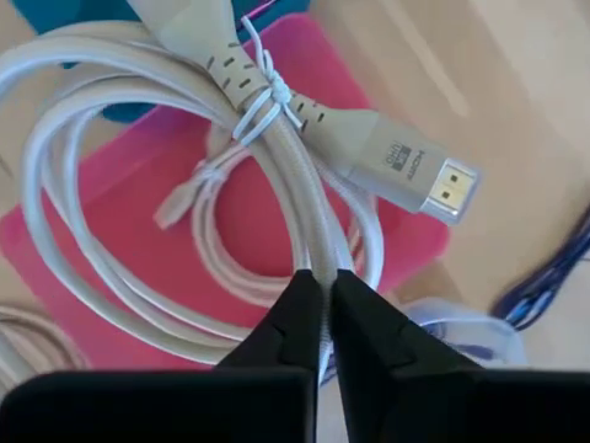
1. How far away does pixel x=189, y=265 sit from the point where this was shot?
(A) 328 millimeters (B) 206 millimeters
(A)
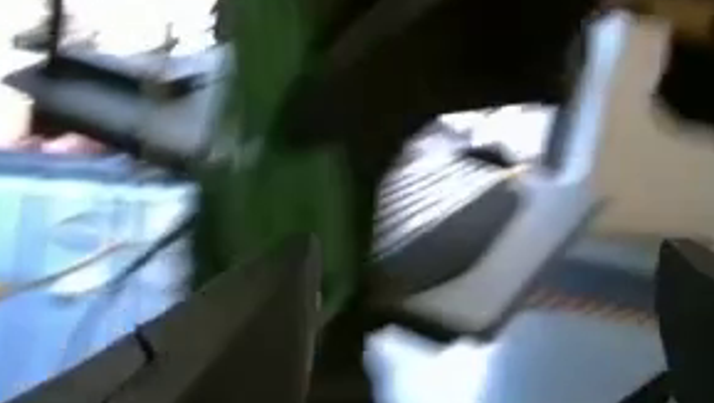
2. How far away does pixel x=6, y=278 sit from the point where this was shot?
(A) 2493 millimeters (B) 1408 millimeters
(A)
